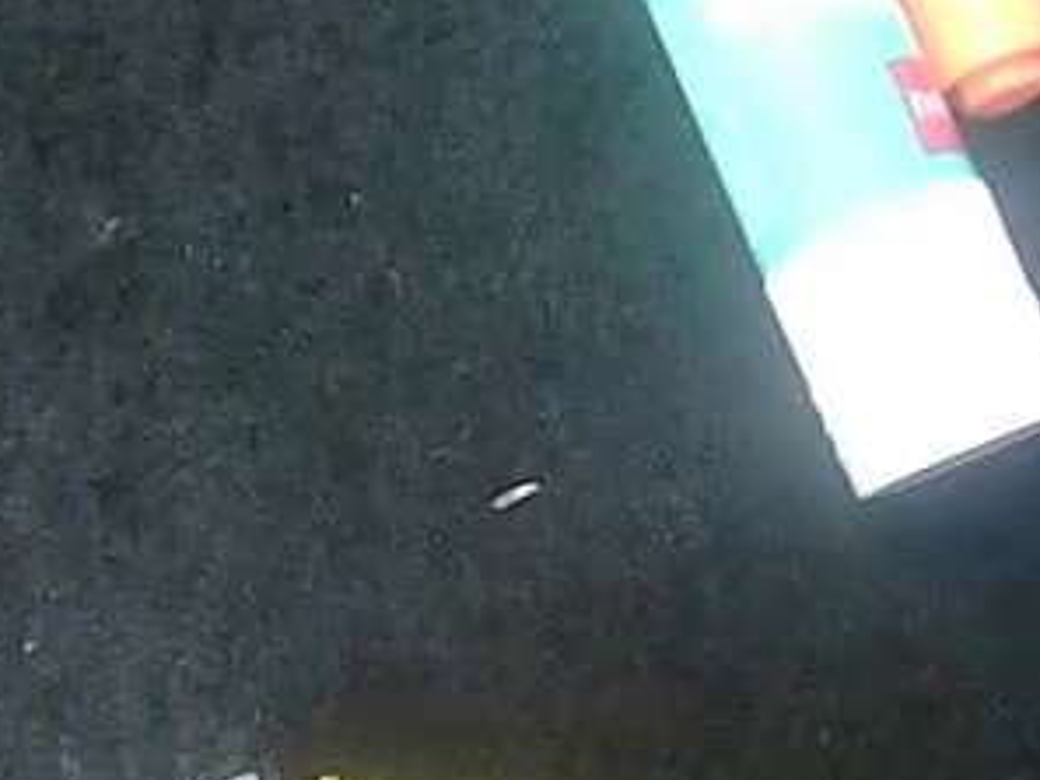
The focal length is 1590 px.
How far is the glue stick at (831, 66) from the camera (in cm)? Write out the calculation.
True size ≈ 1.9 cm
Opposite edges: (697, 123), (909, 33)
Size in the image = √((909 − 697)² + (123 − 33)²) = 230 px
Depth = focal length × true size / size in the image = 1590 × 1.9 / 230 = 13.1 cm
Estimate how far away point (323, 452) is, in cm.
14.3
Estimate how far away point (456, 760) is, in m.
0.139
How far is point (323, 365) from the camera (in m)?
0.144
